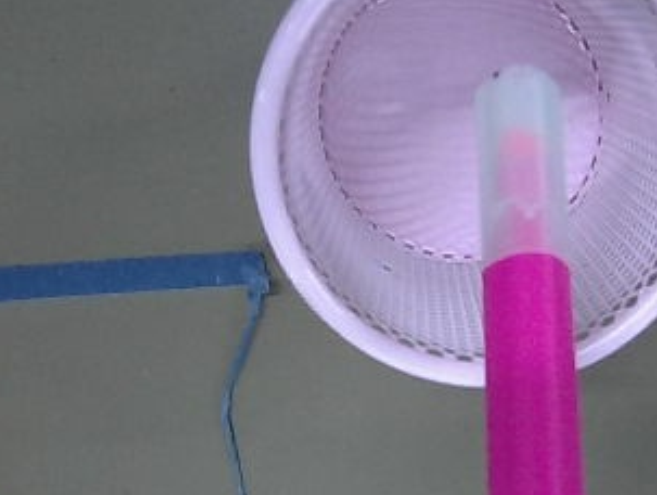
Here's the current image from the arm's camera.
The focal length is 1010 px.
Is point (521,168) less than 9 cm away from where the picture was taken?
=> No.
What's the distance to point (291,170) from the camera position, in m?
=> 0.207
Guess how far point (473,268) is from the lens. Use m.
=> 0.275
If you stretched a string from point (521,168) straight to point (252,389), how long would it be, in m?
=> 0.151
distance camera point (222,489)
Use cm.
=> 31.3
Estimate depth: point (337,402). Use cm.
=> 30.4
